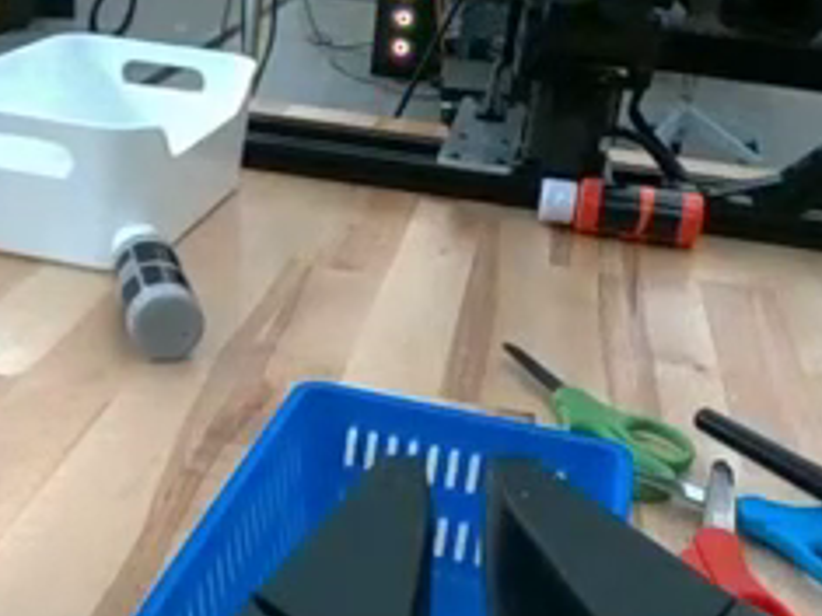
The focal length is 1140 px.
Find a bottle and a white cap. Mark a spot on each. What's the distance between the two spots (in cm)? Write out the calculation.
Bottle: at (645, 215), depth ≈ 70.8 cm
White cap: at (561, 190), depth ≈ 71.5 cm
Gap across the image ≈ 5.4 cm
Depth gap = 71.5 − 70.8 = 0.7 cm
Total distance = √(gap across the image² + depth gap²) = √(5.4² + 0.7²) = 5.4 cm
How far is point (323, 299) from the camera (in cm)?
59.4
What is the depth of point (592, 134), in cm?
73.3
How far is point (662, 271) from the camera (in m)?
0.673
